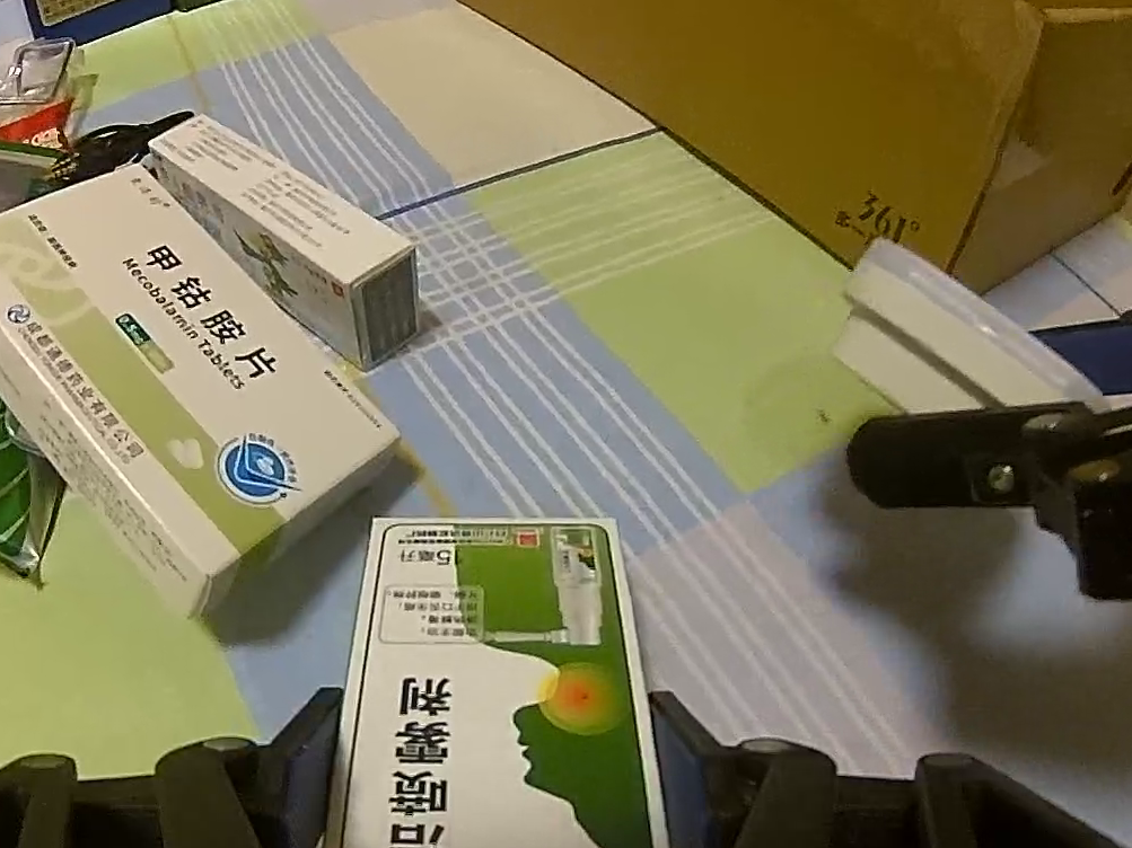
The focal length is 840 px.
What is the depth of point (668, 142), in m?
0.345
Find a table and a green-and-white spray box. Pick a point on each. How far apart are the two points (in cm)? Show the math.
Table: at (621, 258), depth ≈ 29.8 cm
Green-and-white spray box: at (502, 721), depth ≈ 14.1 cm
Offset across the image ≈ 13.5 cm
Depth offset = 29.8 - 14.1 = 15.7 cm
Distance = √(offset across the image² + depth offset²) = √(13.5² + 15.7²) = 20.7 cm
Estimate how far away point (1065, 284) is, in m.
0.299
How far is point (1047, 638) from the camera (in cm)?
20.7
